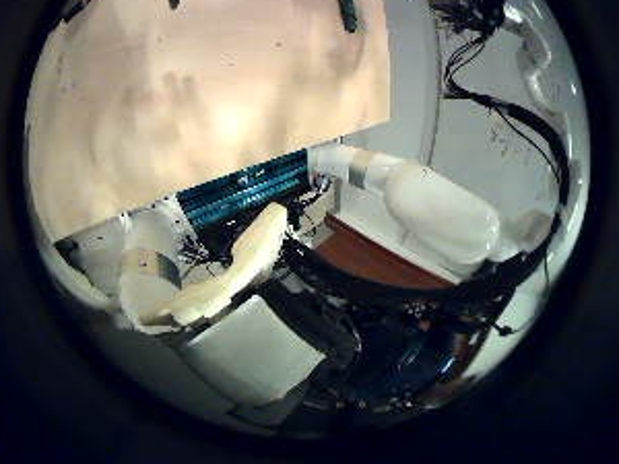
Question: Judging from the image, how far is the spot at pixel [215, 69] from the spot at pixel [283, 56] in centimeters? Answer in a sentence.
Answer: The distance from the spot at pixel [215, 69] to the spot at pixel [283, 56] is 12.9 centimetres.

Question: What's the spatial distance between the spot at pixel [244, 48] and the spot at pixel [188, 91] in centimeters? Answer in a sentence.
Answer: As the crow flies, the spot at pixel [244, 48] to the spot at pixel [188, 91] is 11.4 centimetres.

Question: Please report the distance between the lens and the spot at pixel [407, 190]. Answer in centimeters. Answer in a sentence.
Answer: The spot at pixel [407, 190] lies at roughly 23.2 centimetres from the camera.

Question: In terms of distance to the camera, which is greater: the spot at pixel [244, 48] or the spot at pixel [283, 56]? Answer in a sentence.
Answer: Of the spot at pixel [244, 48] and the spot at pixel [283, 56], the more remote from the camera is the spot at pixel [283, 56].

